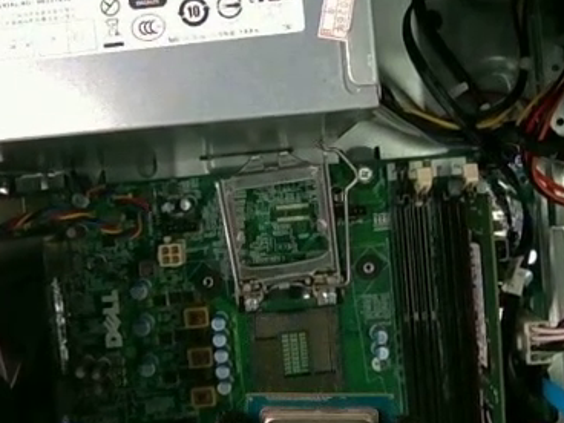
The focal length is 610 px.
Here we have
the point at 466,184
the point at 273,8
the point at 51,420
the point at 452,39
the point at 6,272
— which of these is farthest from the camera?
the point at 452,39

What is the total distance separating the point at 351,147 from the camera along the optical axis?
291mm

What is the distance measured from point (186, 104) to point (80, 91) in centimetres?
2.5

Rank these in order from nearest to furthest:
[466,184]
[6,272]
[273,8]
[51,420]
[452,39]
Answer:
1. [273,8]
2. [6,272]
3. [51,420]
4. [466,184]
5. [452,39]

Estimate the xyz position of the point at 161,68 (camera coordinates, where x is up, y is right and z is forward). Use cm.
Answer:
(3.3, -2.8, 13.9)

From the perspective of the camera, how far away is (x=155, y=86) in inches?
5.47

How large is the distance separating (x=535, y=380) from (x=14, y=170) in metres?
0.240

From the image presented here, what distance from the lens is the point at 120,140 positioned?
0.535 ft

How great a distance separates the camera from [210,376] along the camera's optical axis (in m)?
0.282

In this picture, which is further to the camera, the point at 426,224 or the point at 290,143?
the point at 426,224

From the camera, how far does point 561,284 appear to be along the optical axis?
0.293 metres

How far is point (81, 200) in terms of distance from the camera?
11.01 inches

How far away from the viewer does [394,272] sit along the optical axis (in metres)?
0.283

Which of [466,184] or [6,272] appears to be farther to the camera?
[466,184]

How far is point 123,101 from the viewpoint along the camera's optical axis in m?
0.139

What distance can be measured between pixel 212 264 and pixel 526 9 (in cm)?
18.6

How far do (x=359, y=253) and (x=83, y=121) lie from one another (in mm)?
169

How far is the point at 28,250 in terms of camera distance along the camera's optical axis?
0.243 meters

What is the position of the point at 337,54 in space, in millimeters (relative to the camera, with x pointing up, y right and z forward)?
(36, 13, 138)

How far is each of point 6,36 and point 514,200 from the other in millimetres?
224

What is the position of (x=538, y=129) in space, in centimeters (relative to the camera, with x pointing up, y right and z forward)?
(3.3, 10.3, 24.0)

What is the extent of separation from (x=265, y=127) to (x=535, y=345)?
0.167 m

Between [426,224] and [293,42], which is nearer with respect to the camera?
[293,42]
